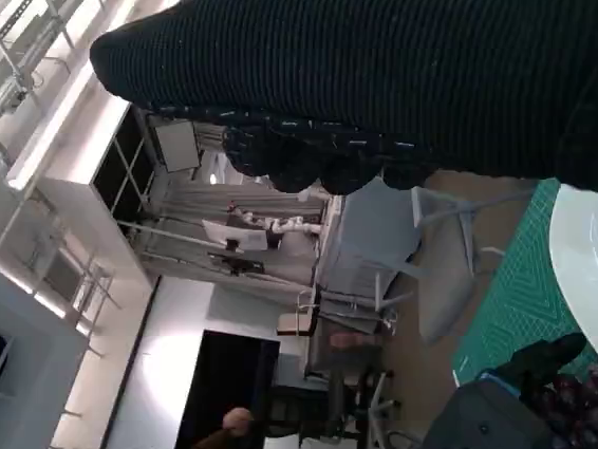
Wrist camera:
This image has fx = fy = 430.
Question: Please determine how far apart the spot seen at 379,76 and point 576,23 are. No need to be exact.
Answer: 29 millimetres.

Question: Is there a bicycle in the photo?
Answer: No, there is no bicycle in view.

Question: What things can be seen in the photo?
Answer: In view are a black ribbed object, dark grapes, part of a white plate, a green patterned surface, chairs, a dark screen, a white robot arm, and ceiling pipes and lights.

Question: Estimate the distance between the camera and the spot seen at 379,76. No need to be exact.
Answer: 74 millimetres.

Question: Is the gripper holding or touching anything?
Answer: No, the gripper doesn't appear to be holding anything.

